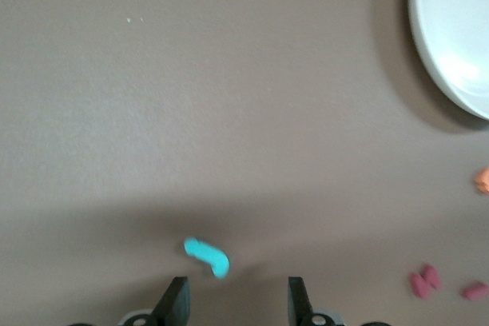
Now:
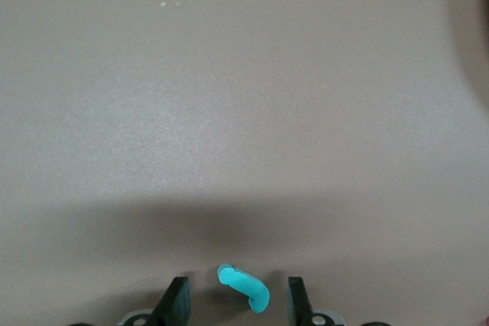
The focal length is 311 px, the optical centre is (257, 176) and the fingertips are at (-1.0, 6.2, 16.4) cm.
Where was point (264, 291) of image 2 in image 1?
[223, 258]
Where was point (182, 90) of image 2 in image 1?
[148, 94]
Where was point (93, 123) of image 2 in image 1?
[71, 123]
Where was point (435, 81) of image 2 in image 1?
[362, 81]
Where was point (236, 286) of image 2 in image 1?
[200, 255]
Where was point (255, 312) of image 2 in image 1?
[217, 277]
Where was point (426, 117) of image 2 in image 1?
[356, 113]
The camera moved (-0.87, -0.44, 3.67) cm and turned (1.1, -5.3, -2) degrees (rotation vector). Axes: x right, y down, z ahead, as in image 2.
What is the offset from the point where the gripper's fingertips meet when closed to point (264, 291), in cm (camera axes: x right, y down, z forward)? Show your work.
In image 1: (223, 258)
Lens distortion: small
With the camera's turn undone = (223, 258) rotated by (-1.1, 5.3, 2) degrees = (249, 263)
Disparity in y = 263 - 291 = -28 px
Pixels from centre = 263 - 176 = 87 px
Depth = (focal length * move down - pixels from centre * move ahead) / disparity = (311 * (-0.44) - 87 * 3.67) / (-28) = (-136.84 - 319.29) / (-28) = -456.13 / (-28) = 16.3 cm
Right of the camera = (x - centre x) * depth / focal length = (264 - 257) * 16.3 / 311 = 0.4 cm
Down from the camera = (y - centre y) * depth / focal length = (291 - 176) * 16.3 / 311 = 6.0 cm
Offset = (right, down, depth) - fingertips = (0.4, 6.0, 16.3) - (-1.0, 6.2, 16.4) = (1.4, -0.2, -0.1) cm
Is that point where the fingertips would close? yes
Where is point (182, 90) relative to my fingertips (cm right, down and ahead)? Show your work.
In image 1: (148, 94)
Lens distortion: small
With the camera's turn undone = (148, 94) rotated by (-1.1, 5.3, 2) degrees = (183, 99)
Disparity in y = 99 - 90 = 9 px, too small to triangulate
Depth ~ 16.9 cm
Right of the camera = (x - centre x) * depth / focal length = (182 - 257) * 16.9 / 311 = -4.1 cm
Down from the camera = (y - centre y) * depth / focal length = (90 - 176) * 16.9 / 311 = -4.7 cm
Offset = (right, down, depth) - fingertips = (-4.1, -4.7, 16.9) - (-1.0, 6.2, 16.4) = (-3.1, -10.9, 0.5) cm
Is that point where the fingertips would close? no
